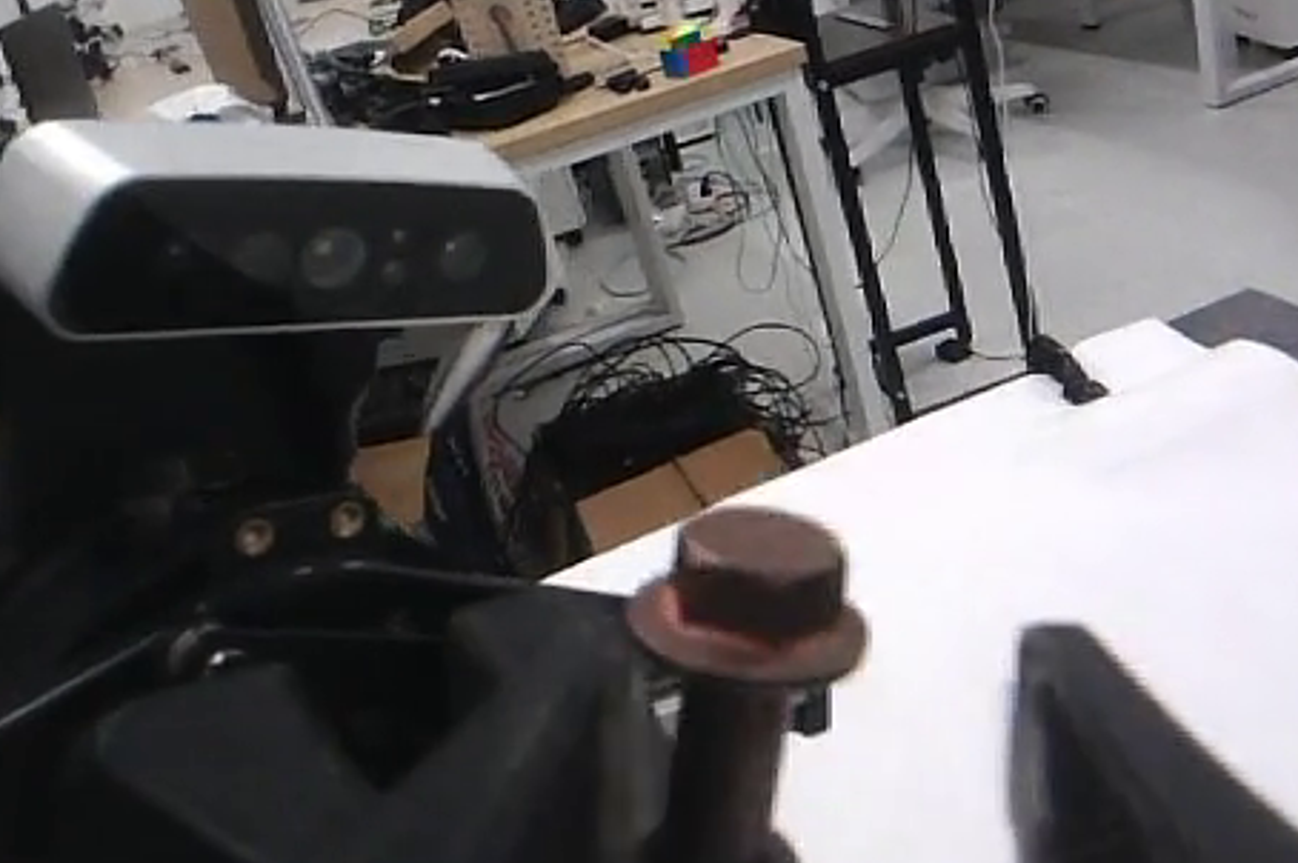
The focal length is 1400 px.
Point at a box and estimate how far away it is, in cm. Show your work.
Position in the image: (741, 461)
Edge pixels: (583, 531), (770, 450)
Span in the image = √((770 − 583)² + (531 − 450)²) = 204 px
Real span ≈ 28.9 cm
Depth = focal length × real span ÷ span in the image = 1400 × 28.9 ÷ 204 = 198.3 cm
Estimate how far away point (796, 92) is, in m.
1.891
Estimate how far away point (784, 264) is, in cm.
307.8
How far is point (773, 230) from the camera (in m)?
3.306
